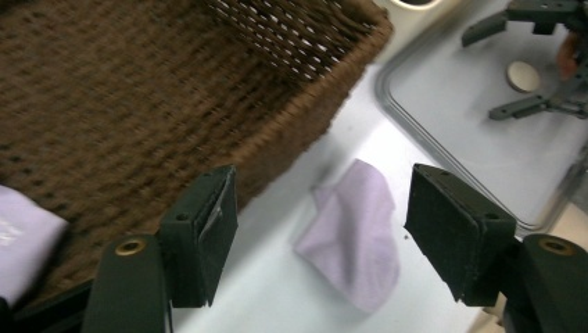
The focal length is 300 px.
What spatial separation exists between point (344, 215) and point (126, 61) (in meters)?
0.216

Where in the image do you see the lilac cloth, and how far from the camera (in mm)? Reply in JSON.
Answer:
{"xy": [357, 232], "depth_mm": 235}

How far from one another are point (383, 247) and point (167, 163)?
0.582 ft

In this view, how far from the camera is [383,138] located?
26.4 cm

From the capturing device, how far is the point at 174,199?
0.707 ft

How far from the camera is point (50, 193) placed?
0.206 m

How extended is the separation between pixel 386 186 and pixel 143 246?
0.701ft

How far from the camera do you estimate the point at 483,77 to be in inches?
12.03

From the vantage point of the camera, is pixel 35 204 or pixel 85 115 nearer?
pixel 35 204

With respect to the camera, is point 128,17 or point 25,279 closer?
point 25,279

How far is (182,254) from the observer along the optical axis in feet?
0.224

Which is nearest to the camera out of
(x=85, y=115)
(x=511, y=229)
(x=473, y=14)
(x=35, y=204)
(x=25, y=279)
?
(x=511, y=229)

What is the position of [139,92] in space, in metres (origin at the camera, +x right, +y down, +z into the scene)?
(-0.123, -0.059, 0.237)

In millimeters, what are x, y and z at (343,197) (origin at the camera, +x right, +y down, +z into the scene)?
(39, 25, 241)

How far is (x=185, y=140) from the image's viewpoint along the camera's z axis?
0.759ft

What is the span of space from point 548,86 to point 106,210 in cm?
42.9

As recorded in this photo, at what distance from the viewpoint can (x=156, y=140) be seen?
0.227 m

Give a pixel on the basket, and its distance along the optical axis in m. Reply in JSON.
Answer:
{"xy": [139, 89], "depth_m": 0.239}

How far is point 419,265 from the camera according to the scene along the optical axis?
234mm
